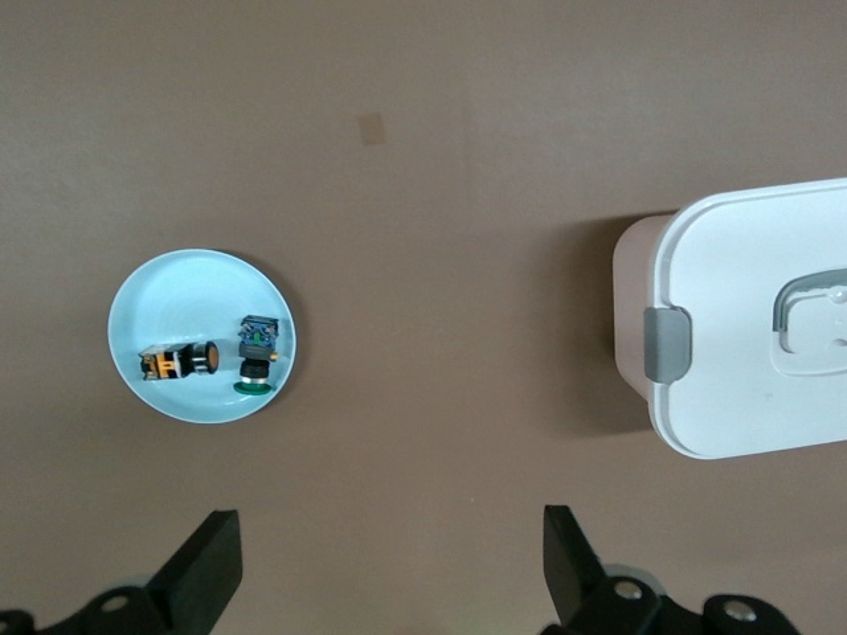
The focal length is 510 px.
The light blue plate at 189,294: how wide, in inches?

Best guess: 7 inches.

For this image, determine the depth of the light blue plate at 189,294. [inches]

Maybe 21 inches.

